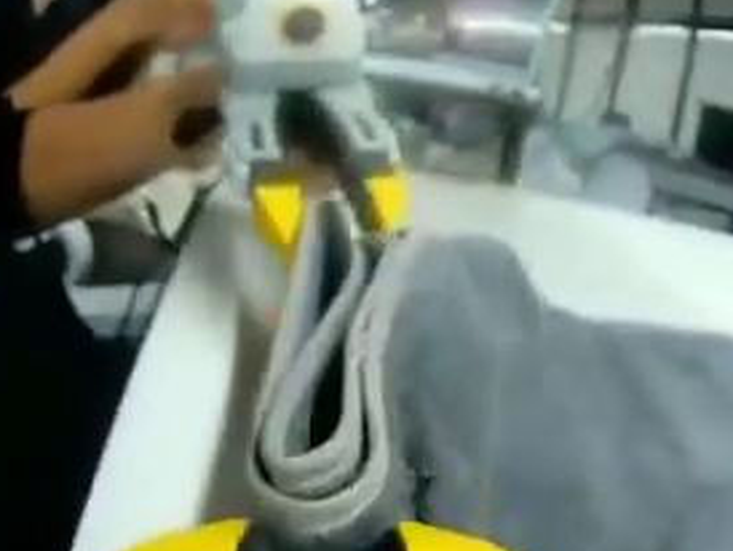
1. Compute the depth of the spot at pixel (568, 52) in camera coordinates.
502.0 centimetres.
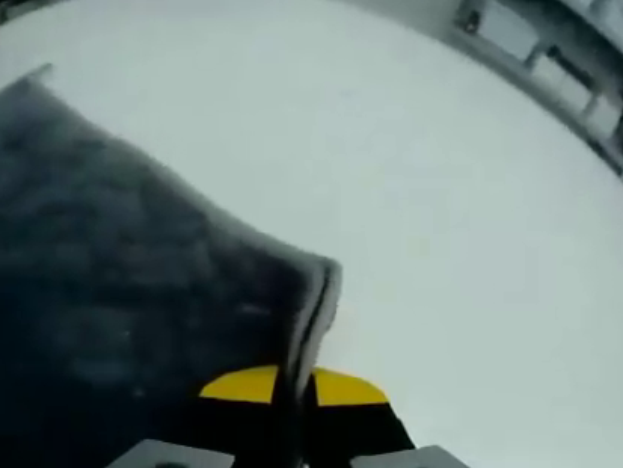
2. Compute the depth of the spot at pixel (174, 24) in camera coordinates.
34.0 centimetres.
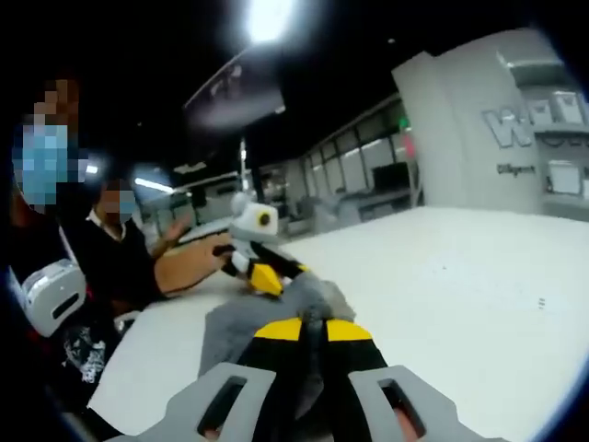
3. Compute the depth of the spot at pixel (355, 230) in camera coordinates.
71.6 centimetres.
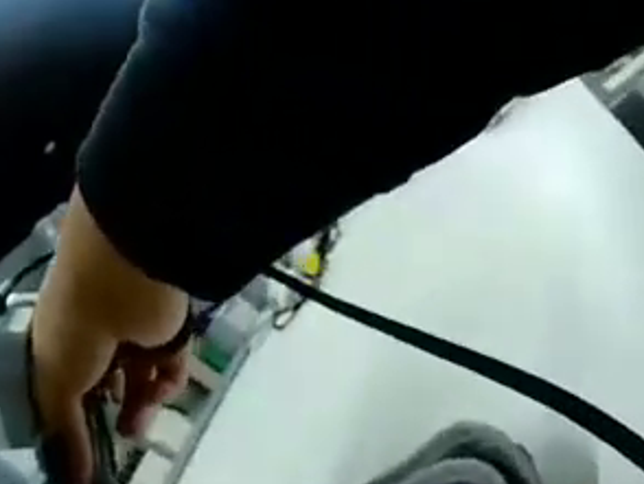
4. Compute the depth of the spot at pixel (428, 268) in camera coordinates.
39.8 centimetres.
